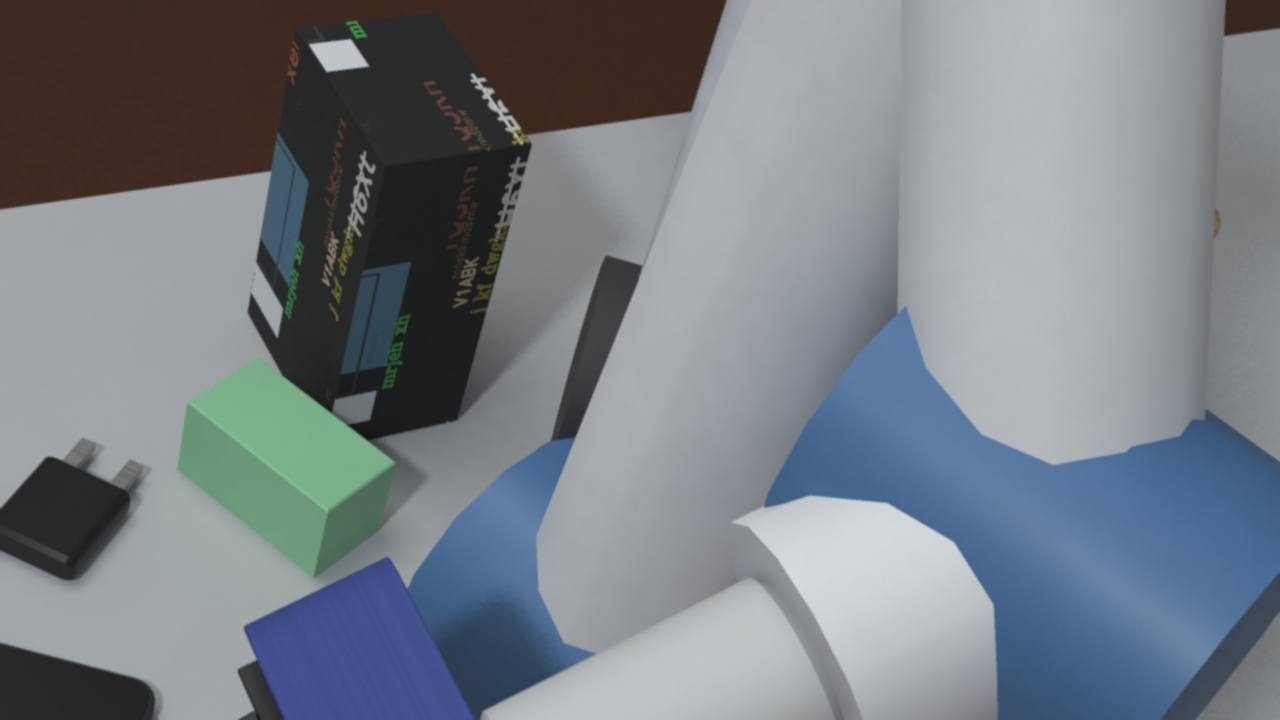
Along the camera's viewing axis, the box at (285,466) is 85.4 centimeters out.
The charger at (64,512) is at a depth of 84.5 centimeters.
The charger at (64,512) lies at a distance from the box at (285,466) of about 8.8 centimeters.
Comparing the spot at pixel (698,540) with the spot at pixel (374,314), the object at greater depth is the spot at pixel (374,314).
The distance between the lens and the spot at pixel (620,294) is 80.8 centimeters.
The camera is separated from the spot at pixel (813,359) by 57.3 centimeters.
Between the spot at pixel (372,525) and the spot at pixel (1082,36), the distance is 48.5 centimeters.
